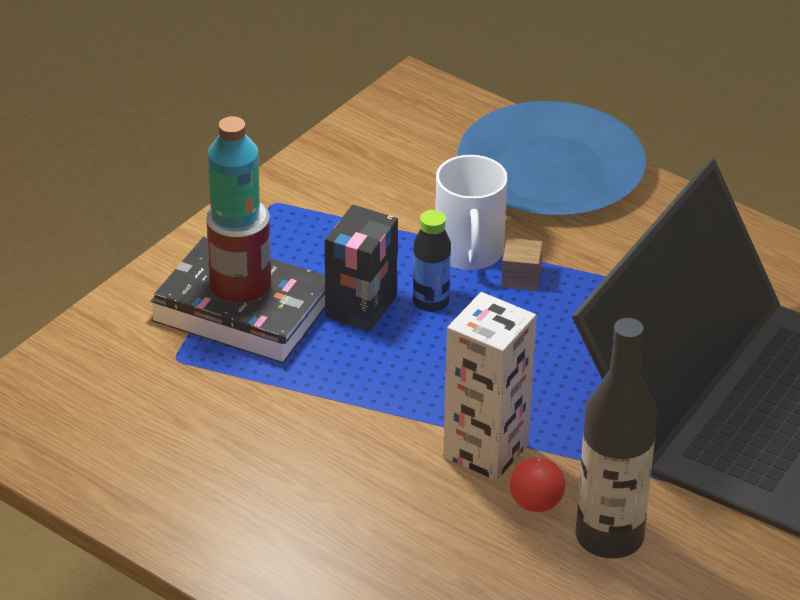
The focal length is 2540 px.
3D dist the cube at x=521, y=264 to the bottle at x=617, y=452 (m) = 0.48
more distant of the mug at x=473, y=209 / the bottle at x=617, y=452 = mug
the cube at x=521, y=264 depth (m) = 3.10
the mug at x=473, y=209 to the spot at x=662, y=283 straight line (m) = 0.29
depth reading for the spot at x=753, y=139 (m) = 4.52
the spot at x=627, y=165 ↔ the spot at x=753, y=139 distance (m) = 1.28
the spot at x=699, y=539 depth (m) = 2.80
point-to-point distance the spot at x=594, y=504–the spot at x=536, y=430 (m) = 0.21
